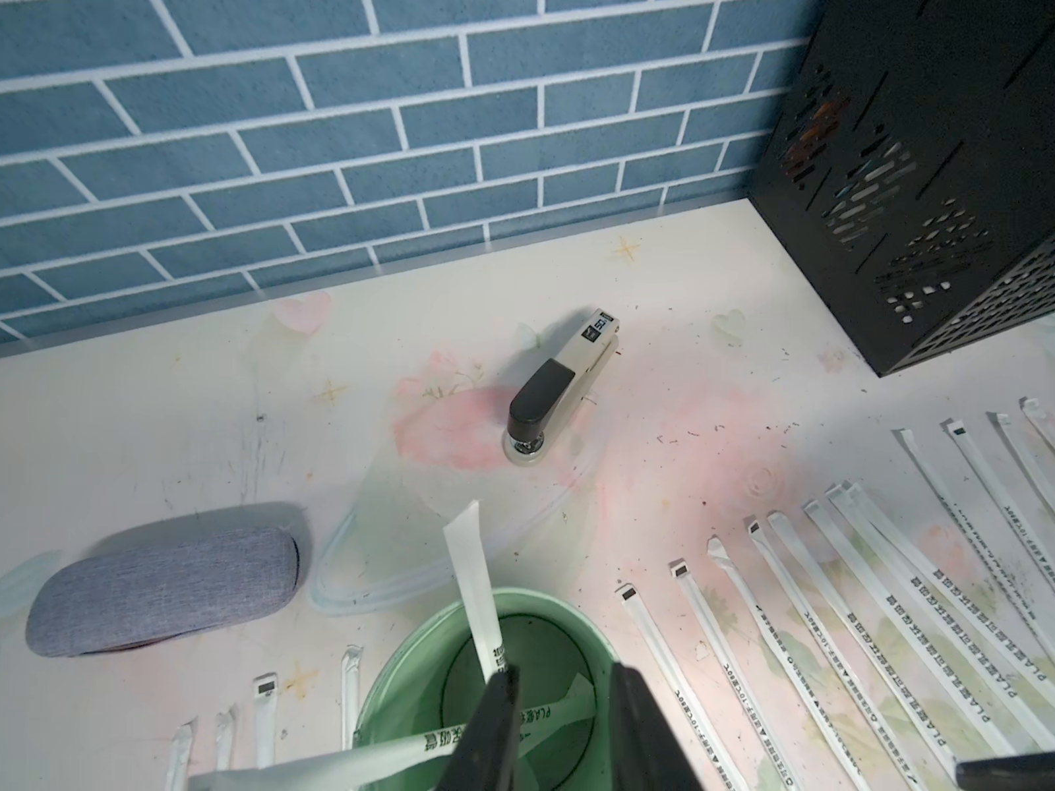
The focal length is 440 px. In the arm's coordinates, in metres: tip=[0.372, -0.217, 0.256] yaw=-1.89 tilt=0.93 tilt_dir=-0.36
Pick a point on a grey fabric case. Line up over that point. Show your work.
Grey fabric case: at (136, 597)
Where the gripper would land: (543, 666)
Gap right in the picture: about -0.267 m
Gap up in the picture: about 0.037 m
Picture right, in the arm's axes = (cos(yaw), sin(yaw)) = (cos(-1.89), sin(-1.89)) = (-0.314, -0.949)
Picture up, in the arm's axes = (-sin(yaw), cos(yaw)) = (0.949, -0.314)
Move = gap right * picture right + gap up * picture up = -0.267 * (-0.314, -0.949) + 0.037 * (0.949, -0.314) = (0.119, 0.242) m
New position = tip + move = (0.372, -0.217) + (0.119, 0.242) = (0.491, 0.025) m
Distance to move = sqrt(0.119^2 + 0.242^2) = 0.270 m
Lined up before moving (within 0.02 m)? 0.270 >= 0.02, so no
